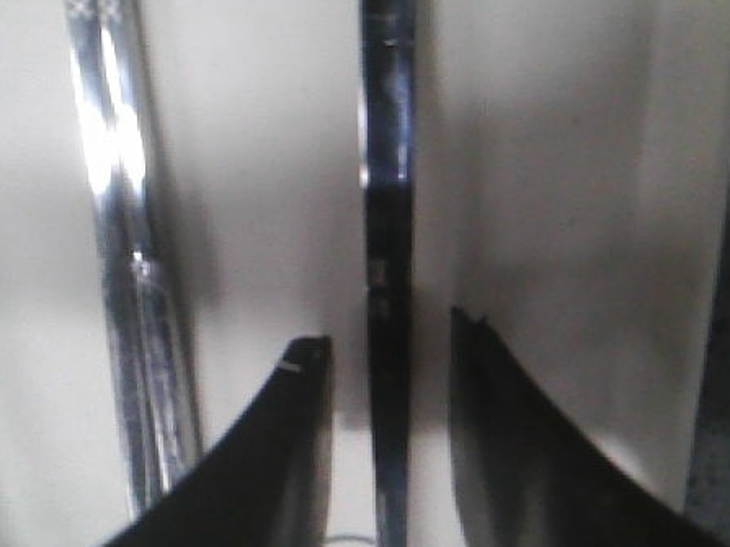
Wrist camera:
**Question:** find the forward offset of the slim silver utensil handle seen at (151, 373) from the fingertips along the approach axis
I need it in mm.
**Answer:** Approximately 16 mm.

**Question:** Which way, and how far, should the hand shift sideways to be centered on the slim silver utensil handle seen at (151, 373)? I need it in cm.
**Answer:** Left 4.1 cm.

